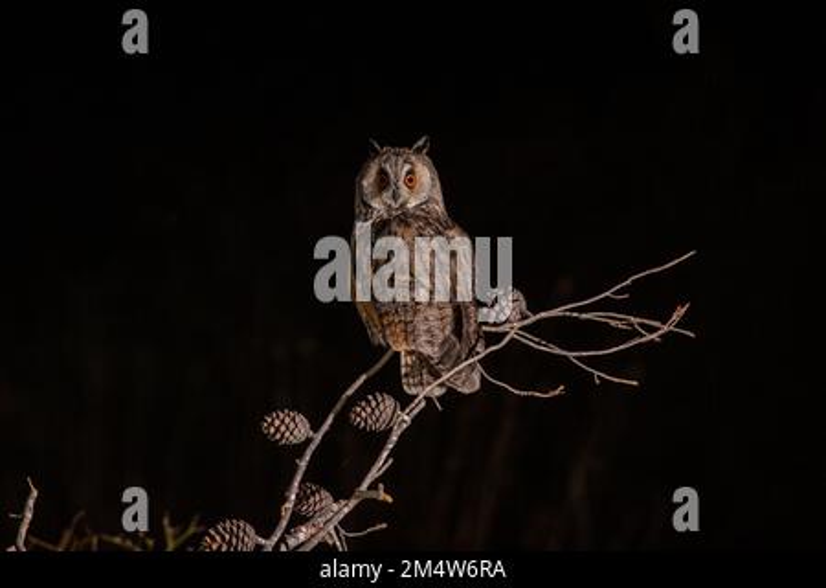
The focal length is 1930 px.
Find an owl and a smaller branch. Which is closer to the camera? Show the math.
Owl: pixel (413, 320), depth ≈ 287.7 cm
Smaller branch: pixel (312, 449), depth ≈ 237.2 cm
Depths: 237.2 < 287.7
Closer to the camera: smaller branch
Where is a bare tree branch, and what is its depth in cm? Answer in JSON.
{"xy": [419, 403], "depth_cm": 245.2}
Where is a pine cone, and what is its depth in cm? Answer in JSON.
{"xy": [230, 537], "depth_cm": 233.1}
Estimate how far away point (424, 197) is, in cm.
301.9
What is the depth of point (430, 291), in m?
2.846
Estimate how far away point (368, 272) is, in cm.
291.6
